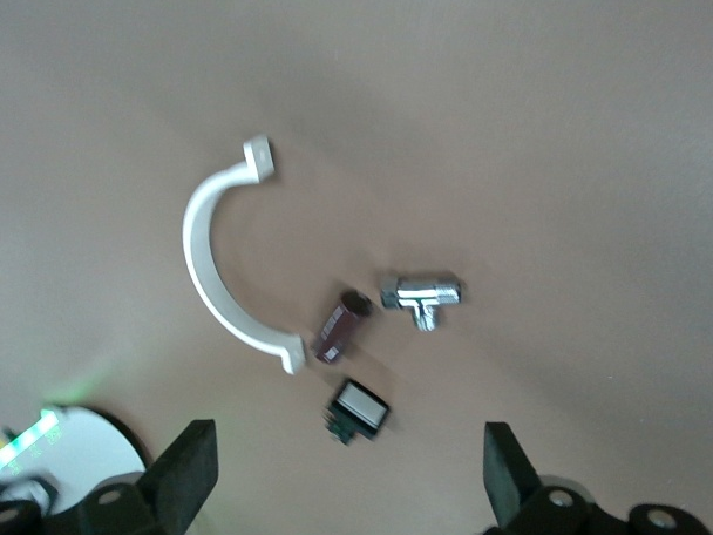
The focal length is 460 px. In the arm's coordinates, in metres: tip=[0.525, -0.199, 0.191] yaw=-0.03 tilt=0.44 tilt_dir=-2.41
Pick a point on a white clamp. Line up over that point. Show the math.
White clamp: at (203, 264)
Where the gripper would land: (450, 260)
Gap right in the picture: about -0.218 m
Gap up in the picture: about -0.022 m
Picture right, in the arm's axes = (cos(yaw), sin(yaw)) = (cos(-0.03), sin(-0.03)) = (1.000, -0.030)
Picture up, in the arm's axes = (-sin(yaw), cos(yaw)) = (0.030, 1.000)
Move = gap right * picture right + gap up * picture up = -0.218 * (1.000, -0.030) + (-0.022) * (0.030, 1.000) = (-0.219, -0.015) m
Goal = tip + move = (0.525, -0.199) + (-0.219, -0.015) = (0.306, -0.214) m
Distance to move = sqrt((-0.219)^2 + (-0.015)^2) = 0.220 m
Already lined up (within 0.02 m)? 0.220 >= 0.02, so no
